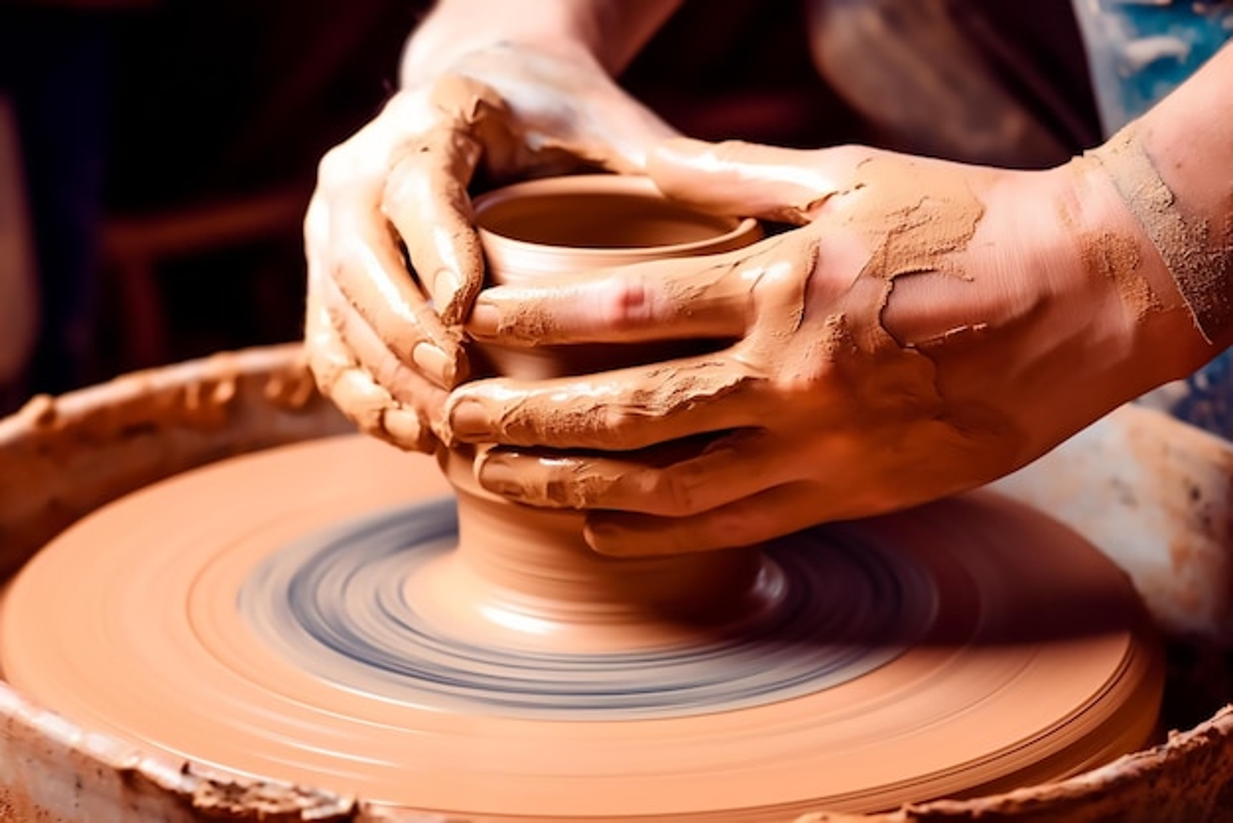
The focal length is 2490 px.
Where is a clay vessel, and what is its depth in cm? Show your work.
Position in the image: (552, 538)
Opposite edges: (576, 648), (587, 176)
Span in the image = sqrt((587 - 576)^2 + (648 - 176)^2) = 472 px
Real span: about 12.5 cm
Distance = focal length * real span / span in the image = 2490 * 12.5 / 472 = 65.9 cm
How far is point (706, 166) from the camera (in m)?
0.650
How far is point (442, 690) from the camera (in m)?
0.626
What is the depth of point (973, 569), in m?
0.711
